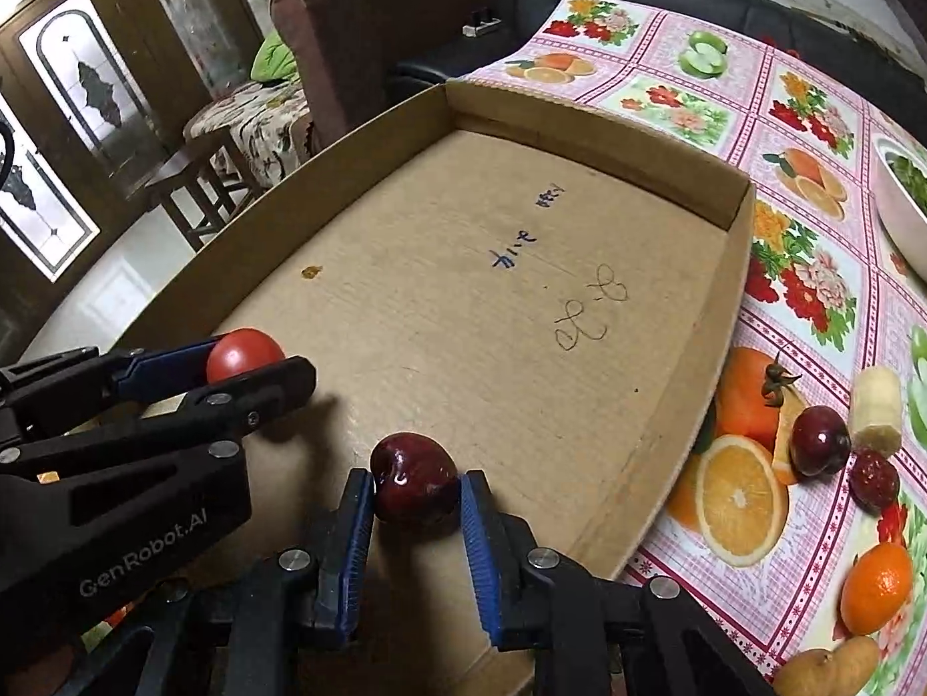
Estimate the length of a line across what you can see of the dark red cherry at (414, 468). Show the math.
True span ≈ 2.9 cm
Edge pixels: (414, 433), (414, 530)
Span in the image = 530 − 433 = 97 px
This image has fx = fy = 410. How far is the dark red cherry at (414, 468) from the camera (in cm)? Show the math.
Depth = focal length × true span / span in the image = 410 × 2.9 / 97 = 12.3 cm
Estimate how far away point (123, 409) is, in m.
0.17
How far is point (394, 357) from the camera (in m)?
0.16
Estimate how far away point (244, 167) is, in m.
1.54
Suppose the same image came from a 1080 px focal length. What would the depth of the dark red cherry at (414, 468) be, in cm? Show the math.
Depth = focal length × true span / span in the image = 1080 × 2.9 / 97 = 32.3 cm
